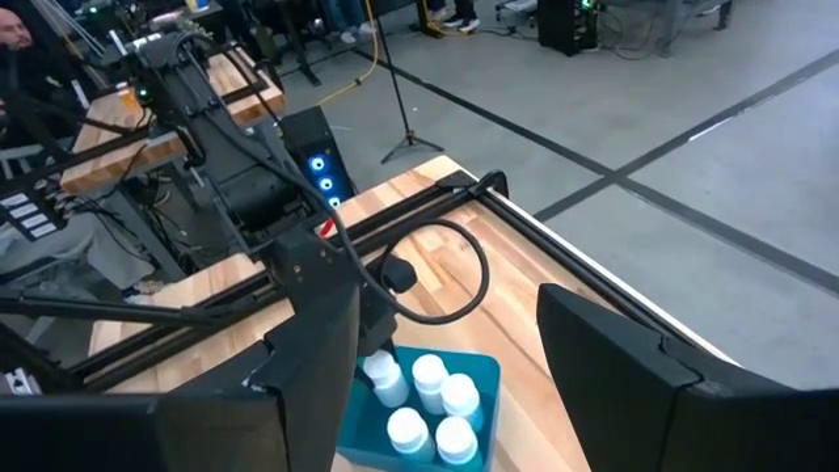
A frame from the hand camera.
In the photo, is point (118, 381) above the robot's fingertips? No.
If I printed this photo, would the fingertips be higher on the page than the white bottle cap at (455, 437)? Yes.
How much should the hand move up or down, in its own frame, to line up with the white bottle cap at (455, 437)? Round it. 27cm down.
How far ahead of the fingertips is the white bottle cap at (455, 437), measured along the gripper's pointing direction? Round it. Approx. 22cm.
